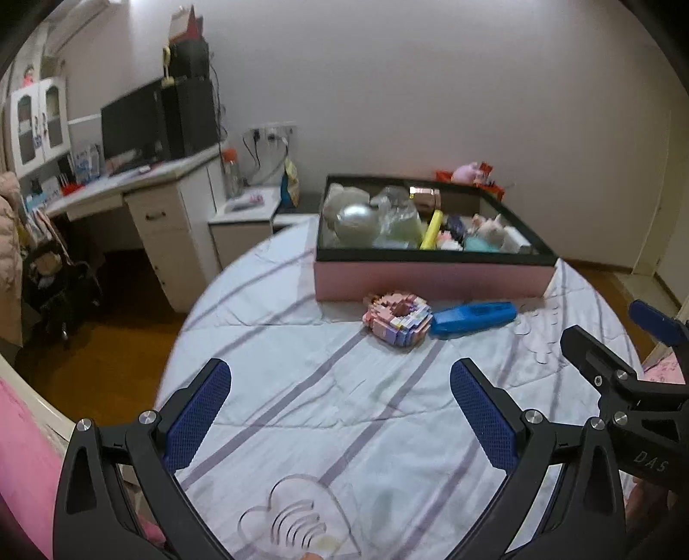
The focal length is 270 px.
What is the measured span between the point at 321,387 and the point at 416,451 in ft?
0.267

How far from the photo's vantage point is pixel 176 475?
0.382 feet

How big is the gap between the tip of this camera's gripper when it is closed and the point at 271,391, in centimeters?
7.9

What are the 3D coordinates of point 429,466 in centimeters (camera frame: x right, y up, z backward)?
(5.8, -11.5, -13.1)

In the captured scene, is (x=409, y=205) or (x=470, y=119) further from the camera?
(x=470, y=119)

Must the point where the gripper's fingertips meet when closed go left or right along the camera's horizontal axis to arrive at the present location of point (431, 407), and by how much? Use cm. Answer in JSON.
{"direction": "right", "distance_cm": 6.7}

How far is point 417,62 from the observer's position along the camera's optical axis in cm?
89.5

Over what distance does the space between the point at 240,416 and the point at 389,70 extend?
4.524ft

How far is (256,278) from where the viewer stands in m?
0.281

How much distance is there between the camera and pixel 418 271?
0.770 ft

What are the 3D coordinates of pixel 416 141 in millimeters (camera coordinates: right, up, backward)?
(393, 717, -1157)

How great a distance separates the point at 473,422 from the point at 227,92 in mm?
1490

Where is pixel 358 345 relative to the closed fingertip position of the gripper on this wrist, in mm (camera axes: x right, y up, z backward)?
(17, -16, -83)

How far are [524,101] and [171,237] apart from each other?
1895mm

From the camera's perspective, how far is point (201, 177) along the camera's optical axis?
3.106 feet

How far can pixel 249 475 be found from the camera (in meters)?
0.126

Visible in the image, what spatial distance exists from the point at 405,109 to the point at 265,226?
874 millimetres

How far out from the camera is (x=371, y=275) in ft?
0.781

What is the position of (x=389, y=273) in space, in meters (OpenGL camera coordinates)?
(0.047, 0.009, -0.237)

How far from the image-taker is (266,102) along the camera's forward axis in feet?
3.425

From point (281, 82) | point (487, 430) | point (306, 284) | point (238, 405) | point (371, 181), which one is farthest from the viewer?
point (281, 82)

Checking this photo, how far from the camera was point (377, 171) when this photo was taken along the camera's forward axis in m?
1.270

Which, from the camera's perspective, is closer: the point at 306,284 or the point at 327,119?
the point at 306,284

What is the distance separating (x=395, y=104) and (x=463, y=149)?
0.428 metres

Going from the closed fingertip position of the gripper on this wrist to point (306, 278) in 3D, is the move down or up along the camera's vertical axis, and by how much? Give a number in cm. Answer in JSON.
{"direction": "up", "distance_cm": 4.0}

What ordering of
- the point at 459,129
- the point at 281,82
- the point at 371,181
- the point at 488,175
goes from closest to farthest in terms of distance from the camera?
1. the point at 371,181
2. the point at 281,82
3. the point at 459,129
4. the point at 488,175

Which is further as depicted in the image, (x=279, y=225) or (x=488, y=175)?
(x=488, y=175)
